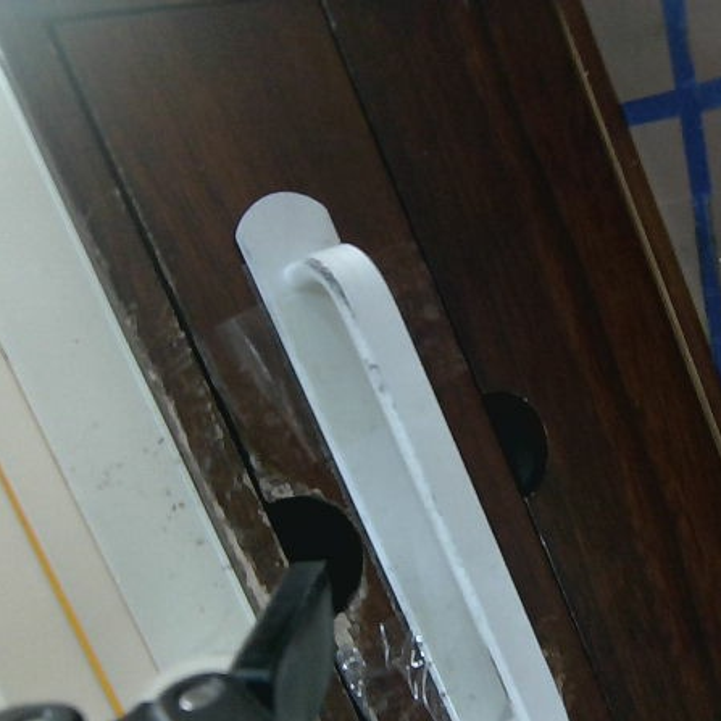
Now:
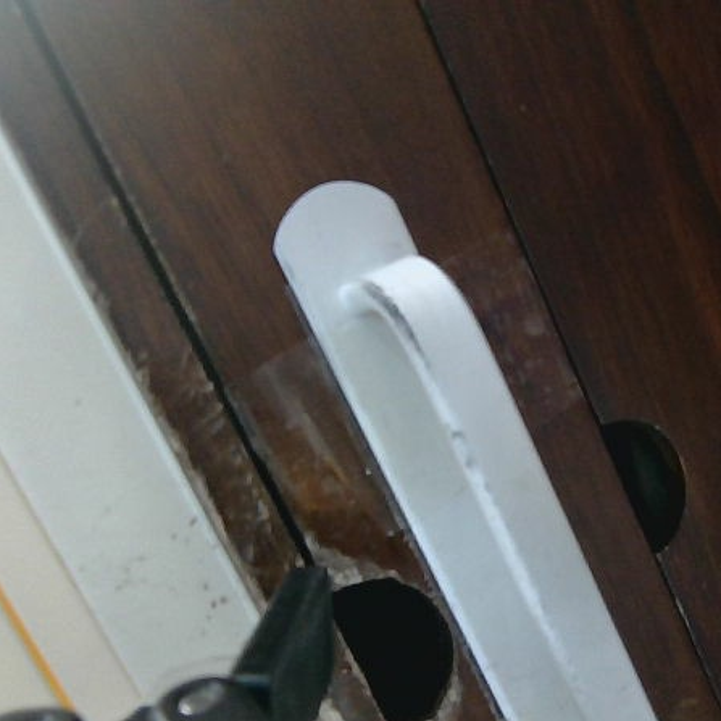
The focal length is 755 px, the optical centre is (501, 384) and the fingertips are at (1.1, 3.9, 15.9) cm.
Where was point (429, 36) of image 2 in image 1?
[356, 95]
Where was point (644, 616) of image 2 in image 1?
[514, 545]
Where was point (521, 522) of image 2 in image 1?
[425, 446]
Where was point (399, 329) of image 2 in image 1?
[332, 290]
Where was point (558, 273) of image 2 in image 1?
[450, 275]
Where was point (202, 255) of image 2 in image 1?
[181, 237]
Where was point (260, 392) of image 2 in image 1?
[220, 343]
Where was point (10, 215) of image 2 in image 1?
[37, 196]
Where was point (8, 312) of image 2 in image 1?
[29, 268]
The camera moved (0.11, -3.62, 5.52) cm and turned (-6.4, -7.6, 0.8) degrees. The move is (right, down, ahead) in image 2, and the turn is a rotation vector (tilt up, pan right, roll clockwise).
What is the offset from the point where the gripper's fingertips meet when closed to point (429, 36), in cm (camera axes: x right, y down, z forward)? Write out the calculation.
Match in image 1: (356, 95)
Lens distortion: small
Without the rotation = (356, 95) rotated by (6.4, 7.6, -0.8) degrees = (449, 1)
Disparity in y = 1 - 36 = -35 px
Pixels from centre = 1 - 384 = -383 px
Depth = (focal length * move down - pixels from centre * move ahead) / disparity = (755 * (-3.62) - (-383) * 5.52) / (-35) = (-2733.1 - (-2114.16)) / (-35) = -618.94 / (-35) = 17.7 cm
Right of the camera = (x - centre x) * depth / focal length = (429 - 501) * 17.7 / 755 = -1.7 cm
Down from the camera = (y - centre y) * depth / focal length = (36 - 384) * 17.7 / 755 = -8.2 cm
From the fingertips = (right, down, depth) - fingertips = (-1.7, -8.2, 17.7) - (1.1, 3.9, 15.9) = (-2.8, -12.1, 1.8) cm
Would closing now pinch that exact spot? no
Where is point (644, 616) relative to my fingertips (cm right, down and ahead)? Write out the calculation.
Match in image 1: (514, 545)
Lens distortion: small
Without the rotation = (514, 545) rotated by (6.4, 7.6, -0.8) degrees = (616, 459)
Disparity in y = 459 - 616 = -157 px
Pixels from centre = 459 - 384 = 75 px
Depth = (focal length * move down - pixels from centre * move ahead) / disparity = (755 * (-3.62) - 75 * 5.52) / (-157) = (-2733.1 - 414) / (-157) = -3147.1 / (-157) = 20.0 cm
Right of the camera = (x - centre x) * depth / focal length = (644 - 501) * 20.0 / 755 = 3.8 cm
Down from the camera = (y - centre y) * depth / focal length = (616 - 384) * 20.0 / 755 = 6.1 cm
From the fingertips = (right, down, depth) - fingertips = (3.8, 6.1, 20.0) - (1.1, 3.9, 15.9) = (2.7, 2.2, 4.1) cm
Would closing now pinch that exact spot? no
